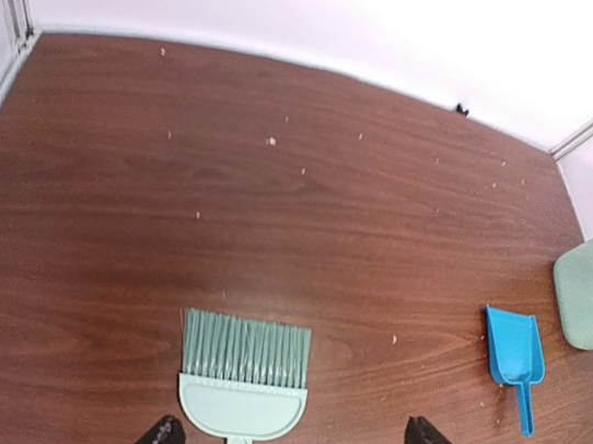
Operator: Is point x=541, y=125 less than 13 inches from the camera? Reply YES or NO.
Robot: NO.
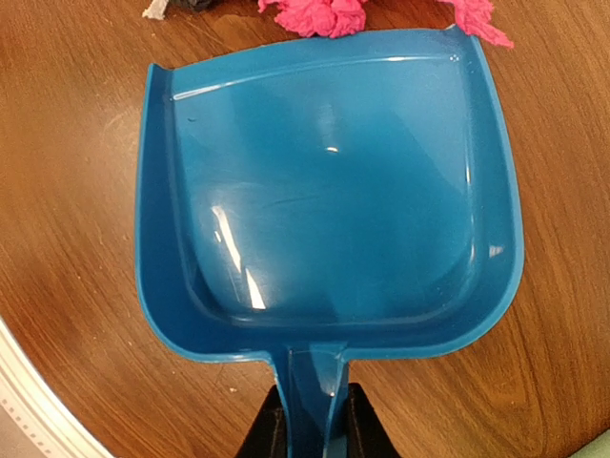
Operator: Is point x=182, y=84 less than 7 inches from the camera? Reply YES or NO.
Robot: YES.
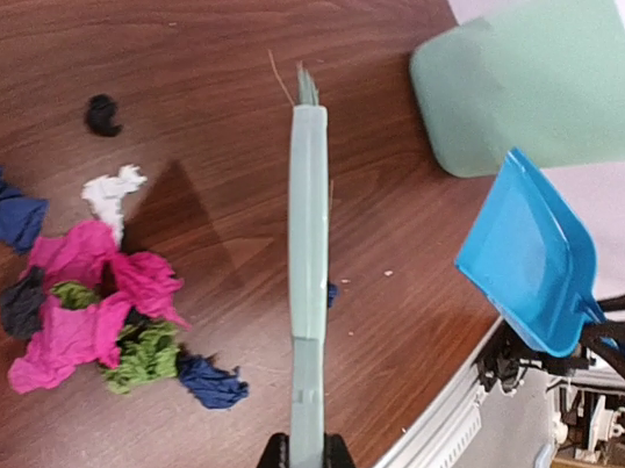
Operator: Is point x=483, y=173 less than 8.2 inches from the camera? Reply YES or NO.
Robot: NO.
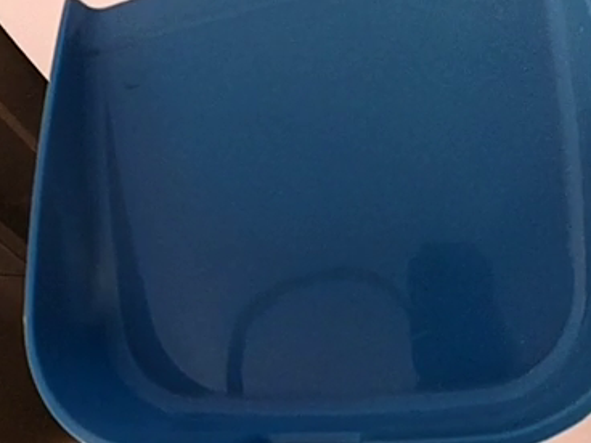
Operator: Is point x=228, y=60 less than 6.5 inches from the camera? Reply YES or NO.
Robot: YES.
